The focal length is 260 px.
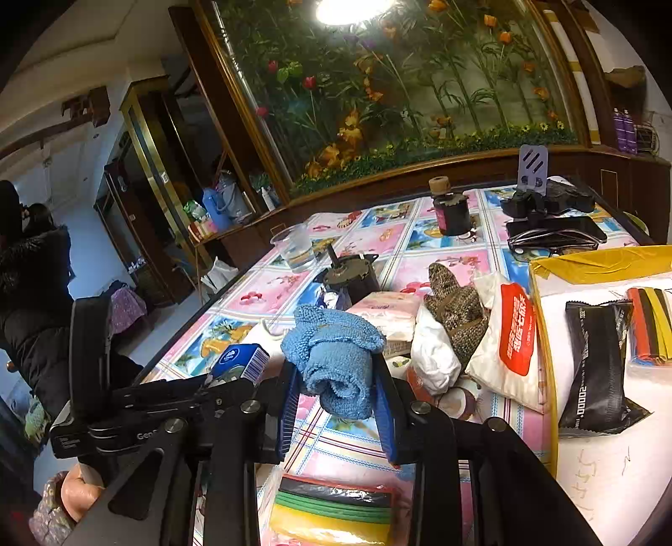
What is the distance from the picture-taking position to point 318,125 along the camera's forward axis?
1.271 meters

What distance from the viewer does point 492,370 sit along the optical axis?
13.5 centimetres

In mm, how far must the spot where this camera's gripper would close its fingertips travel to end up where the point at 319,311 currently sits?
27

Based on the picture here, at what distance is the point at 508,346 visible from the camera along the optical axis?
0.147 m

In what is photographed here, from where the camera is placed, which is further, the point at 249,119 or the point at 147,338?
the point at 147,338

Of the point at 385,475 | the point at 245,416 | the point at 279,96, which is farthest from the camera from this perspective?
the point at 279,96

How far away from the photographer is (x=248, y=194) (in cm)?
167.0

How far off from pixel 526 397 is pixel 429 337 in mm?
89

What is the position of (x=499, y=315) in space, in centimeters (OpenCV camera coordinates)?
(11.9, 1.8, 15.6)

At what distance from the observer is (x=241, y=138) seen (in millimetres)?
1489

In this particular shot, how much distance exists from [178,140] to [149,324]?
254.5 centimetres

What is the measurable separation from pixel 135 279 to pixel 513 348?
16.166 feet

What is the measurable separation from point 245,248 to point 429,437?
1865mm

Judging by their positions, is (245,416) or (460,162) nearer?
(245,416)

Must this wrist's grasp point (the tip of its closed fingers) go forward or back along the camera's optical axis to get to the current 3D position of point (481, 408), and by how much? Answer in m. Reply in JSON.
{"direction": "forward", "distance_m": 0.022}

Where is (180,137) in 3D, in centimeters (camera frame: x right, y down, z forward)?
(-142.1, -144.0, 180.8)

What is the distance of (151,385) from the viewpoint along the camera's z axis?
0.185 m

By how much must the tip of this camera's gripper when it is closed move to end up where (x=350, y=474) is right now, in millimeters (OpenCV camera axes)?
(12, 95, 21)

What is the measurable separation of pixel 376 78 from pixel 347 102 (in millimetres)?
218

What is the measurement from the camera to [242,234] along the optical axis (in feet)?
5.598

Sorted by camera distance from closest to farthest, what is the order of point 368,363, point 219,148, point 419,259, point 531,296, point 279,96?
point 368,363, point 531,296, point 419,259, point 279,96, point 219,148

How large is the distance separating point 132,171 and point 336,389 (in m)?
4.384

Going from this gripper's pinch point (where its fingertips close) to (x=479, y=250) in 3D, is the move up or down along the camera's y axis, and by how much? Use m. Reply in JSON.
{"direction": "up", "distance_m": 0.093}

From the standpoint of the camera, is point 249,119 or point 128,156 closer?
point 249,119

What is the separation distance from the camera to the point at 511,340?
15.1 centimetres

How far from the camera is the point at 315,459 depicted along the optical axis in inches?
6.70

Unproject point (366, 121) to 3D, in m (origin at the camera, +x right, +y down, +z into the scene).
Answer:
(0.188, -0.900, 1.151)
